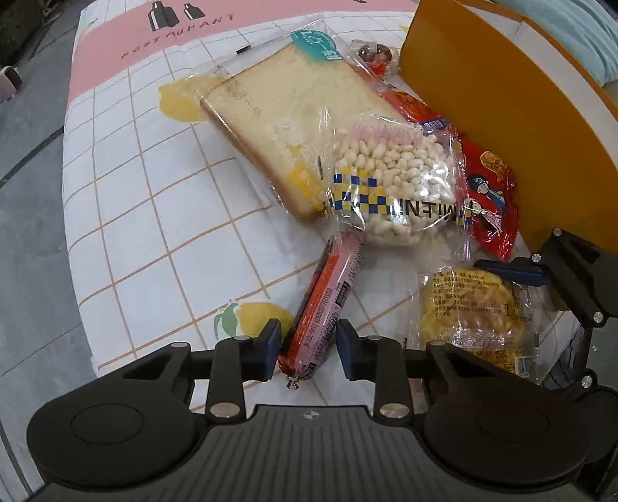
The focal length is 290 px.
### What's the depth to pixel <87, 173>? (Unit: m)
About 0.191 m

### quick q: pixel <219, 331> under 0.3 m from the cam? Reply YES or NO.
YES

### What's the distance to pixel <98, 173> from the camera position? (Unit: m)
About 0.192 m

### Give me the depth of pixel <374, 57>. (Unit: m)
About 0.229 m

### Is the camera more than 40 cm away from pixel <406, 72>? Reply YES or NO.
NO

